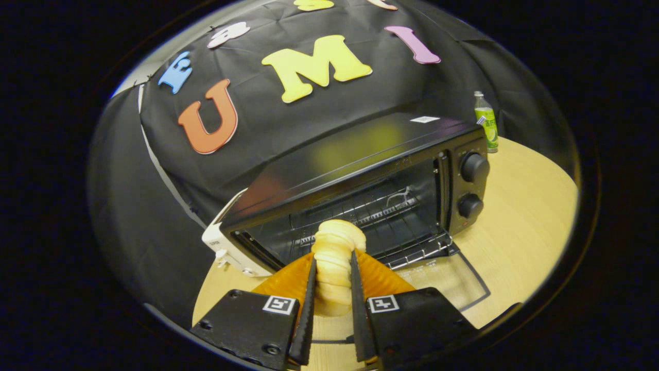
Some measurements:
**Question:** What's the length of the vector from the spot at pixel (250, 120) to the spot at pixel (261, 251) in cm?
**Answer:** 51.6 cm.

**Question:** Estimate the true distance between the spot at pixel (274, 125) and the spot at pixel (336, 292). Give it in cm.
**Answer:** 56.4 cm.

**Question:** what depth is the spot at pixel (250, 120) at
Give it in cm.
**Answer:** 48.8 cm.

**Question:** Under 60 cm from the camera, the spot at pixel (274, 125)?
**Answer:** Yes.

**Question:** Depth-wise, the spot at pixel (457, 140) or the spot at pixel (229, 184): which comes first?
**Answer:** The spot at pixel (457, 140).

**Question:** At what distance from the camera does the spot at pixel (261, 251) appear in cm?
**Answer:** 19.0 cm.

